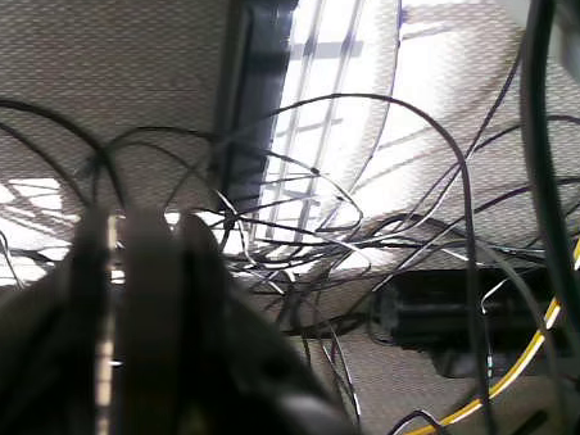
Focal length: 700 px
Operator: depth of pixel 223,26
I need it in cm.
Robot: 61.1 centimetres
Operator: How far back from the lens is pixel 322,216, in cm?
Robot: 74.6 centimetres
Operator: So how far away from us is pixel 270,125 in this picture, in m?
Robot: 0.641 metres
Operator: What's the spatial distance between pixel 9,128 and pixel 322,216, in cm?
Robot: 32.4 centimetres
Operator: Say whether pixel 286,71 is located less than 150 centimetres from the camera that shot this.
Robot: yes
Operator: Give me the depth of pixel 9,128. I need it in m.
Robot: 0.633 metres
